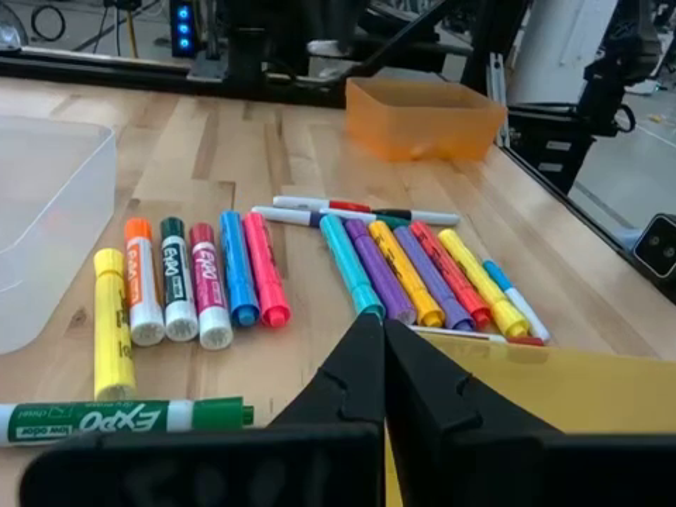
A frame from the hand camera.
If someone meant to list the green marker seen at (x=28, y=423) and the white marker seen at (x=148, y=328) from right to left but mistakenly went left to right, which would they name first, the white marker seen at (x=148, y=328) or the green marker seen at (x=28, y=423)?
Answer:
the green marker
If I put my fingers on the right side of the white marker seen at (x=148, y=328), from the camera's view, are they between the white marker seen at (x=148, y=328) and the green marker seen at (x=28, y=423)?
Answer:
no
